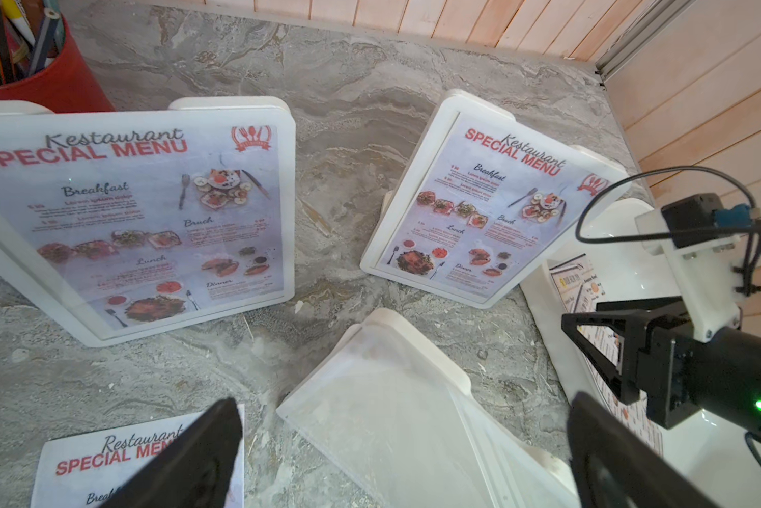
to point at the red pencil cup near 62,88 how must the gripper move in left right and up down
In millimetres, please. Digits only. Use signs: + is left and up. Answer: [+259, +51]
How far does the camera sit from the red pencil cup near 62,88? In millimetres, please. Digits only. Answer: 261
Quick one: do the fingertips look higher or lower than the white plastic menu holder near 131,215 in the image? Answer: lower
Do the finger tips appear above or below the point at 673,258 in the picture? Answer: below
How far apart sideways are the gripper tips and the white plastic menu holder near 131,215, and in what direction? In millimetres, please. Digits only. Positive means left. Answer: +157
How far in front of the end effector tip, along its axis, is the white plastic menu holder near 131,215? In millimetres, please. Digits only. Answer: 115
